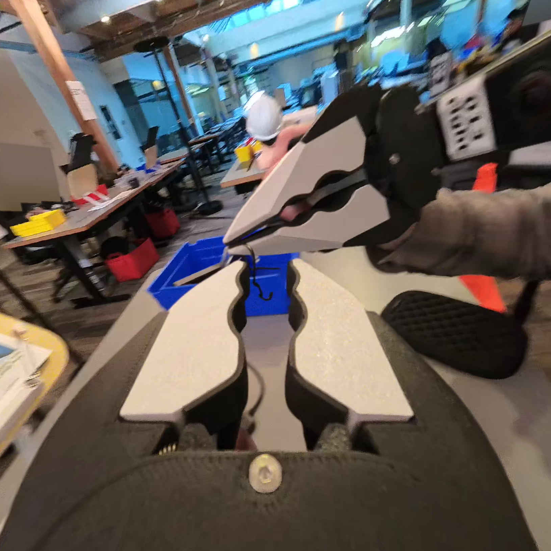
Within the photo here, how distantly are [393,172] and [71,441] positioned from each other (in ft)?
0.619

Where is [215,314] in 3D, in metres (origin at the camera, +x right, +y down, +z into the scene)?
(-0.021, 0.013, 0.091)

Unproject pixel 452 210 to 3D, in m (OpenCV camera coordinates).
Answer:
(0.176, -0.064, 0.280)

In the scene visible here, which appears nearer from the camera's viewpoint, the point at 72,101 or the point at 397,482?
the point at 397,482

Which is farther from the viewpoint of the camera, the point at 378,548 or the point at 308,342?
the point at 308,342

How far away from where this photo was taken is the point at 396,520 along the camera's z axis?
0.140 ft

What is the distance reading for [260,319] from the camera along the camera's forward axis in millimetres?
547

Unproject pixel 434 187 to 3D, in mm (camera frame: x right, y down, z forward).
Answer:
(106, -58, 188)

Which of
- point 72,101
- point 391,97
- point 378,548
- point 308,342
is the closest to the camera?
point 378,548

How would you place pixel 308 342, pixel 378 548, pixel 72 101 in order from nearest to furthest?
pixel 378 548, pixel 308 342, pixel 72 101

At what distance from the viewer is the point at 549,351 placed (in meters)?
1.175

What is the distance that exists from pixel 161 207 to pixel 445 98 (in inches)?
141.50

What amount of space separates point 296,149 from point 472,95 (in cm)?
10.3

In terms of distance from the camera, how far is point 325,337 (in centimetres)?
8.2

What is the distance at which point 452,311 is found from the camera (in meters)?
0.432

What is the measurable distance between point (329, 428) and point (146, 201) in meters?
3.773

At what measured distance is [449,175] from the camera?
286.3 cm

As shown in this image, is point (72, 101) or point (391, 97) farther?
point (72, 101)

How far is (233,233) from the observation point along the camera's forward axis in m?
0.133

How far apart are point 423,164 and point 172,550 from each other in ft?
0.699

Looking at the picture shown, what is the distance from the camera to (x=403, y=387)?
0.068 metres

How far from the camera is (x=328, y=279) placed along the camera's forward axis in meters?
0.110
